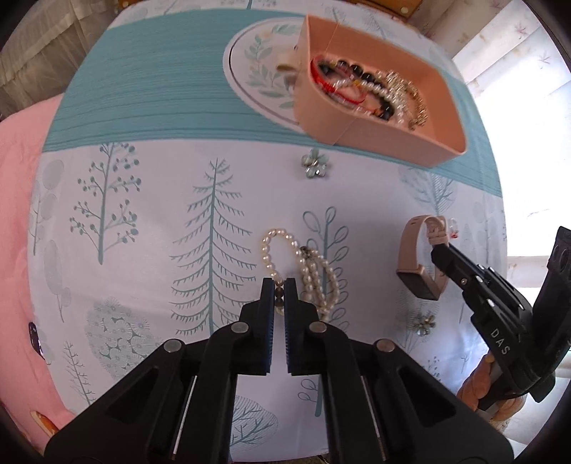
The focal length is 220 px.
Work out how far the point at (285, 54) is from the camera's viewpoint. (in cm)
Answer:
18.1 cm
What distance is the table @ (161, 250) from the camera at, in cm?
Answer:
14.4 cm
Where along the depth axis is the point at (242, 193), counting from the camera, in cm?
Answer:
15.8 cm
The point at (142, 285) is how far from the camera, in cm?
Answer:
13.8 cm
Estimate how far from the lens the point at (404, 244) is. (in cm)
Answer:
15.4 cm
I want to know how far the point at (434, 236) is from the camera. (in cm)
Answer:
15.7 cm
